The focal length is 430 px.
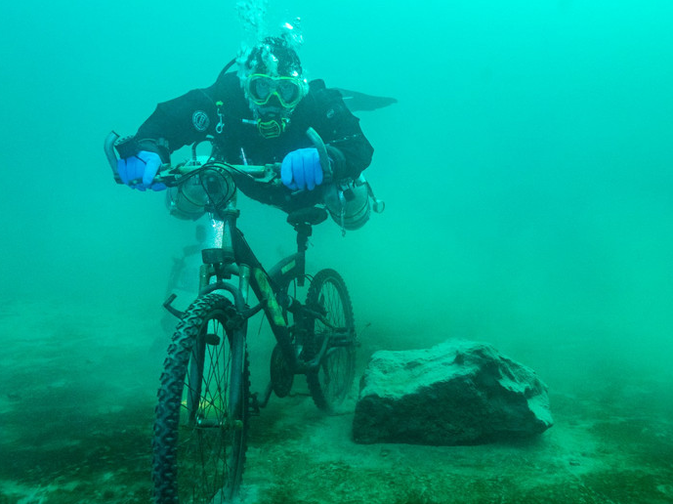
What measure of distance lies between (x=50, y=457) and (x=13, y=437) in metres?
0.71

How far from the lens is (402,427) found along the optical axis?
122 inches

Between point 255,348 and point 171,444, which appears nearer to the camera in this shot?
point 171,444

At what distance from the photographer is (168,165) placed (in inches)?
102

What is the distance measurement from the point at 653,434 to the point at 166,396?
3945mm

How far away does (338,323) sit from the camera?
14.9 ft

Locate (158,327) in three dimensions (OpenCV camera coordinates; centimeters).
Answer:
(-388, 170, 957)

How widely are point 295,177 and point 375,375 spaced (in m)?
1.87

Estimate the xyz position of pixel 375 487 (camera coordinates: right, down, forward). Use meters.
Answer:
(0.23, 1.41, 2.45)

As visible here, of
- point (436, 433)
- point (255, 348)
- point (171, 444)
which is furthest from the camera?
point (255, 348)

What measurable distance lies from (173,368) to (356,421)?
1.85 meters

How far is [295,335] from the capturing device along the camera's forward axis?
3494 mm

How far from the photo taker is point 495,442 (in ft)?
10.2

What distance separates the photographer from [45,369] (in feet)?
18.5

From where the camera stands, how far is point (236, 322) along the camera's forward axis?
7.59 feet

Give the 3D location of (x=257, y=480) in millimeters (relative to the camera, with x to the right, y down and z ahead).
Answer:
(-485, 1408, 2566)

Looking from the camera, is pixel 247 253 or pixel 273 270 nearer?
pixel 247 253

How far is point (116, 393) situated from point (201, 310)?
3425mm

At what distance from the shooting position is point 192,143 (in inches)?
129

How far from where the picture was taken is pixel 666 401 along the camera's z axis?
4.39 meters

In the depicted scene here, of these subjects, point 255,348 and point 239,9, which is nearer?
point 255,348

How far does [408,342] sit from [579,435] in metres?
3.86

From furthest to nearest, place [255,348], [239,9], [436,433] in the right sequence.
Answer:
[239,9]
[255,348]
[436,433]
